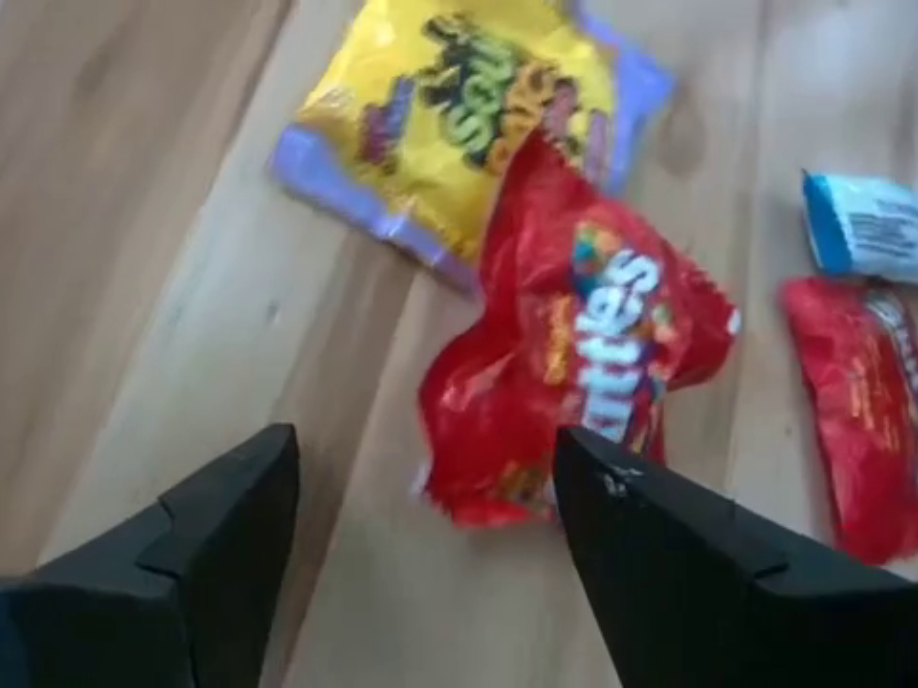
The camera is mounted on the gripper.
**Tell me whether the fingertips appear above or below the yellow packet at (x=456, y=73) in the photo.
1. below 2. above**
1

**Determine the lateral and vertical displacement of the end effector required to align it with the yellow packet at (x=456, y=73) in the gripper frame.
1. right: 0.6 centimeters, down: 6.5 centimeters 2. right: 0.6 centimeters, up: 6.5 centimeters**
2

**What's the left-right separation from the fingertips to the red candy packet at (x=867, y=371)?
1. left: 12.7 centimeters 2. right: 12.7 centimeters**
2

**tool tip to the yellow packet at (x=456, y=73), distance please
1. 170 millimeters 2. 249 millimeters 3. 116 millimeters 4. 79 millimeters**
4

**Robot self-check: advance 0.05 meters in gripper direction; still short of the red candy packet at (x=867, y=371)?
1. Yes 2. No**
1

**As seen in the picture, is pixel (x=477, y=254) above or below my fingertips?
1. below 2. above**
2

